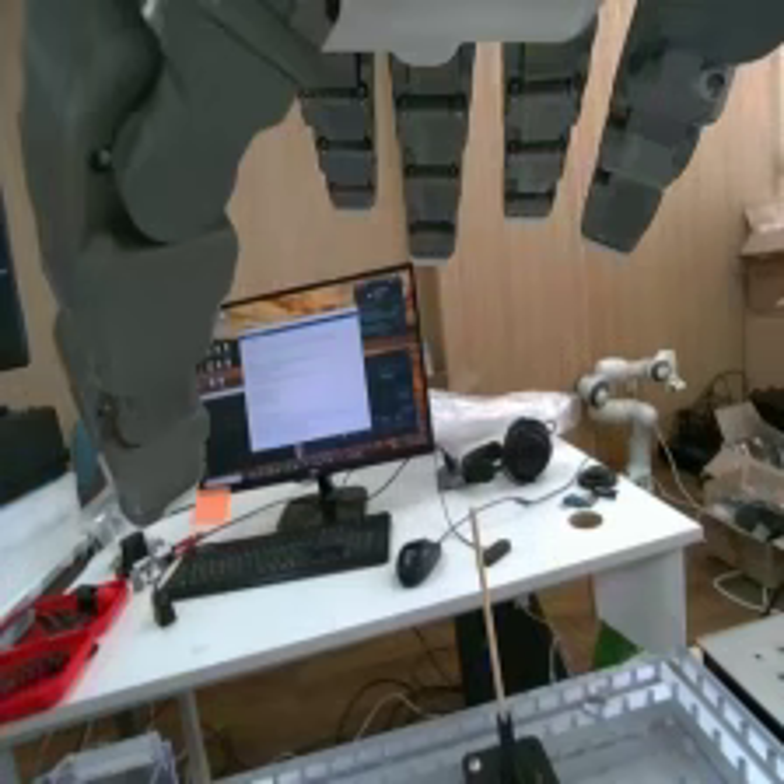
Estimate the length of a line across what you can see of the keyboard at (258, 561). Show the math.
Real size ≈ 42.3 cm
Edge pixels: (174, 576), (388, 538)
Size in the image = √((388 - 174)² + (576 - 538)²) = 217 px
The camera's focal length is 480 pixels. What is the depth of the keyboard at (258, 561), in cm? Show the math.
Distance from the camera = focal length × real size / size in the image = 480 × 42.3 / 217 = 93.6 cm
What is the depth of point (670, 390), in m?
2.805
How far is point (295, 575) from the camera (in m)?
0.869
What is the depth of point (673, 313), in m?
2.747
